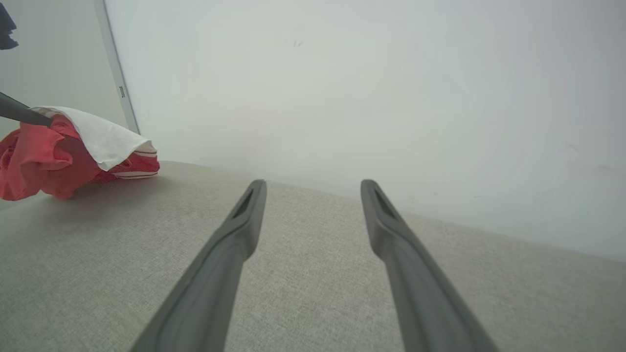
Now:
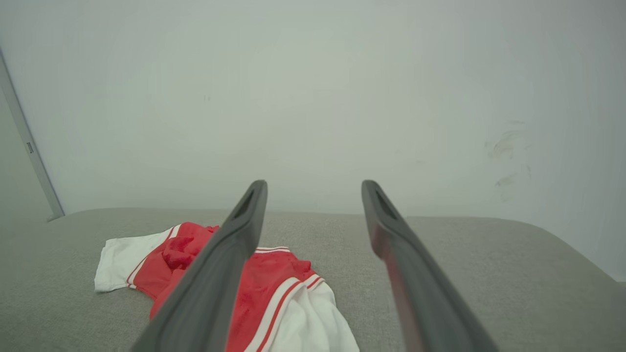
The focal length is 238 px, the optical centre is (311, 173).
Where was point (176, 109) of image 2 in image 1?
[260, 57]
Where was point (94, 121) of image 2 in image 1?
[177, 68]
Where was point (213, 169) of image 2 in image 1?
[292, 136]
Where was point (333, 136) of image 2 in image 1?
[464, 109]
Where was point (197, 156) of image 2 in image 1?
[276, 117]
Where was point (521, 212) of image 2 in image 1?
out of view
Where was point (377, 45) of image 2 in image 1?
out of view
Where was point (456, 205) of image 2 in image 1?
out of view
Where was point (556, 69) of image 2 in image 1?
out of view
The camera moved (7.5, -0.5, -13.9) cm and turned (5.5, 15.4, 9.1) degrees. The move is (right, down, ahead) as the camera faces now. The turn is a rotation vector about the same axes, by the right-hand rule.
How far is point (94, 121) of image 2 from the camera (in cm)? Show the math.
Match in image 1: (177, 68)
Lens distortion: too large to triangulate
Depth ~ 71.8 cm
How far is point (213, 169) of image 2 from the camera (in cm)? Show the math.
Match in image 1: (292, 136)
Lens distortion: small
Corrected for the turn = (292, 136) rotated by (-5.5, -15.4, -9.1) degrees = (221, 167)
Shift in x = 221 - 213 = 8 px, too small to triangulate
Depth ~ 70.2 cm
